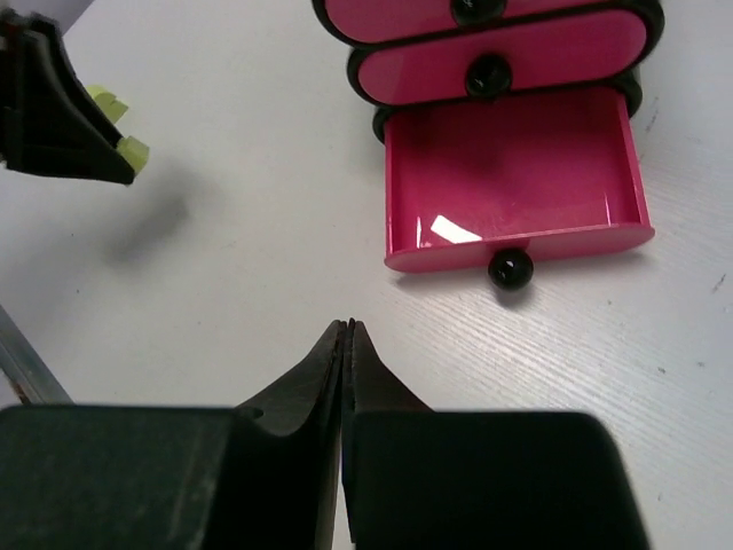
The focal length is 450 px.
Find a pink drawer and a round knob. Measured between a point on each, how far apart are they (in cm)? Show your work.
Pink drawer: pixel (581, 48), depth: about 27.0 cm
Round knob: pixel (510, 268), depth: about 30.0 cm
Offset across the image: about 13.7 cm
Depth offset = 30.0 - 27.0 = 3.0 cm
Straight-line distance = sqrt(offset across the image^2 + depth offset^2) = sqrt(13.7^2 + 3.0^2) = 14.0 cm
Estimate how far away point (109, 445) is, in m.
0.03
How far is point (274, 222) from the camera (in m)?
0.42
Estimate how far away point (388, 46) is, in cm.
29.0
